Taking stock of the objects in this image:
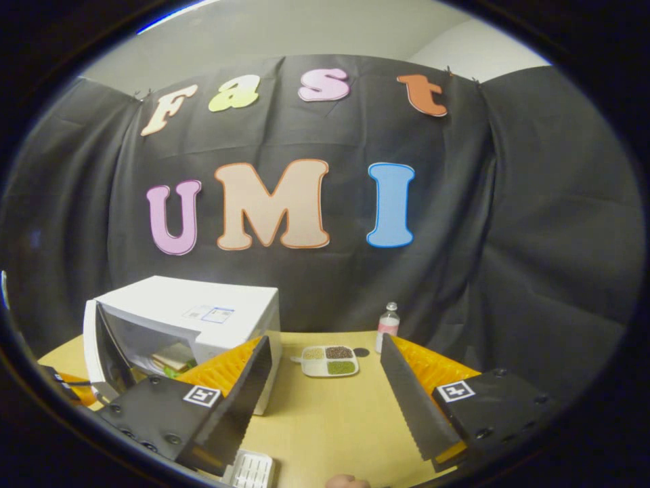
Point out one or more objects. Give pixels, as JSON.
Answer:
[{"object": "door", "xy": [99, 352]}, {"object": "table", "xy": [329, 421]}]

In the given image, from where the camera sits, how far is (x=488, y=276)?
63.6 cm

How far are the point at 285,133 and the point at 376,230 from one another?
0.48 m

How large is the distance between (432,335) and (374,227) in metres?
0.59

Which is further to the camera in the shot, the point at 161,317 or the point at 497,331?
the point at 497,331

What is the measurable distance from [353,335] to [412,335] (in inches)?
10.28

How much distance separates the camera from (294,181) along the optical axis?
645 mm

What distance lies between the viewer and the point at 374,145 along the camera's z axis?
0.64 meters

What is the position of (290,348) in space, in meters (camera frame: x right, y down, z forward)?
(-0.111, 0.377, 0.609)

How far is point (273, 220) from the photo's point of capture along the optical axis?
0.66 m

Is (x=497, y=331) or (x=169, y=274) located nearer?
(x=497, y=331)

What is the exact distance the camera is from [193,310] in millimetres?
367

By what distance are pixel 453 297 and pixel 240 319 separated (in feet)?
2.54

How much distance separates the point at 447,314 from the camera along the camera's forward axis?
2.444 feet

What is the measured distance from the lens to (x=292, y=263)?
27.02 inches

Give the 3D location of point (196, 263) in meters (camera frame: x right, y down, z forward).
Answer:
(-0.471, 0.080, 0.688)

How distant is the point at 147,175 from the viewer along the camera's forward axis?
2.123 feet

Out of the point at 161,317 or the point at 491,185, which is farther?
the point at 491,185
